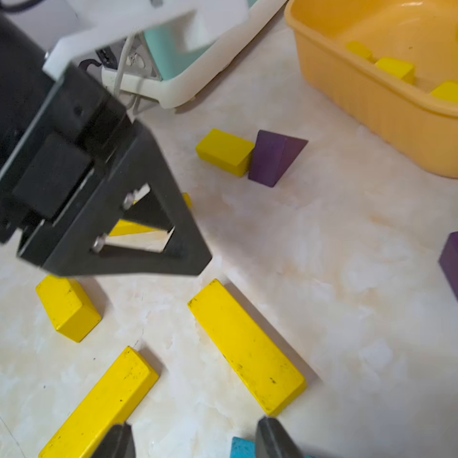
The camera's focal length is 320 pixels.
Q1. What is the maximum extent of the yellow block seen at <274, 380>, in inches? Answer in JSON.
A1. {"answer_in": 3.6}

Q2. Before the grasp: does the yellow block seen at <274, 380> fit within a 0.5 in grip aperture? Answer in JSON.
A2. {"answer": false}

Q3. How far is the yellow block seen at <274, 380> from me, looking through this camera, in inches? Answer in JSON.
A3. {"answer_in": 7.5}

